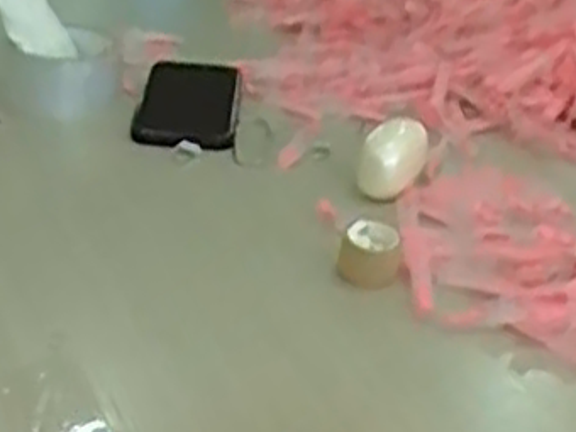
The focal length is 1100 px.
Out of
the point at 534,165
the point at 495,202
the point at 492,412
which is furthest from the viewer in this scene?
the point at 534,165

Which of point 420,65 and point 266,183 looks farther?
point 420,65

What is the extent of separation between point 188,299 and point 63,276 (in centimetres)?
8.6

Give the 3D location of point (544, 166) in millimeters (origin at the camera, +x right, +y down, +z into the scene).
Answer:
(184, -35, 810)

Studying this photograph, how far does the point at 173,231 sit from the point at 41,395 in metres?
0.274

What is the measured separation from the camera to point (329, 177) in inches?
29.86

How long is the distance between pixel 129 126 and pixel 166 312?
13.6cm

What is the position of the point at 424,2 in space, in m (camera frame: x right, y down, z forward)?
(0.121, -0.191, 1.008)

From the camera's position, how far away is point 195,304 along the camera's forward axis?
723 millimetres

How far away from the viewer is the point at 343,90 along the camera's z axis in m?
0.889

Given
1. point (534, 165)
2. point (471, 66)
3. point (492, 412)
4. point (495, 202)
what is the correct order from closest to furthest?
point (492, 412)
point (495, 202)
point (534, 165)
point (471, 66)

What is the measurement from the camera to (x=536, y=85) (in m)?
0.879

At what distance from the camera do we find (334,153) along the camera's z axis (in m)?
0.765

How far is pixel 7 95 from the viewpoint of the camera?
750 mm

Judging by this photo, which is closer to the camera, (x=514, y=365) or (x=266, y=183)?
(x=514, y=365)

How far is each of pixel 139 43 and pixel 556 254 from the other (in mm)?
404

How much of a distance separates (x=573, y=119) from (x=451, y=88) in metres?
0.096

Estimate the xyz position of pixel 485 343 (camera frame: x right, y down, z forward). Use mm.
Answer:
(103, 67, 582)

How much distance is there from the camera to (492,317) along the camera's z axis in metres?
0.582

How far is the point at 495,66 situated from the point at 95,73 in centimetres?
32.5

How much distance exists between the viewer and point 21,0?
78.0cm

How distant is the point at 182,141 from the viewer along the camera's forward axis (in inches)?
29.30

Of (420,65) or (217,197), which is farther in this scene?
(420,65)
